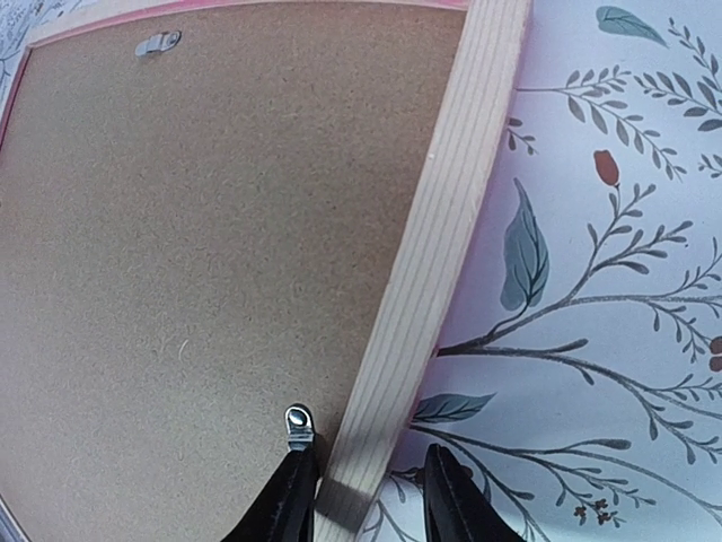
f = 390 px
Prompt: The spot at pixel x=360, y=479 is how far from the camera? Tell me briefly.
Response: Somewhere near 9.1 cm.

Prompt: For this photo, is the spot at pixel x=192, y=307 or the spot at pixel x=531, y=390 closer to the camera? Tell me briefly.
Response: the spot at pixel x=531, y=390

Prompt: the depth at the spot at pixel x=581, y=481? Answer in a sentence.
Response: I'd say 8.5 cm.

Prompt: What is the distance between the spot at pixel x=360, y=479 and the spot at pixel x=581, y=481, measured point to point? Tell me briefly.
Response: roughly 6.3 cm

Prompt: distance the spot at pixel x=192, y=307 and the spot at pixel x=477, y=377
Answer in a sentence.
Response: It comes to 8.7 cm.

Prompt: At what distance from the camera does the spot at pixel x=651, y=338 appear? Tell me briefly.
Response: Roughly 8.0 cm from the viewpoint.

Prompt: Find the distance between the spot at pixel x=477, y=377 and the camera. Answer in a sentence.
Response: It's 9.6 cm away.

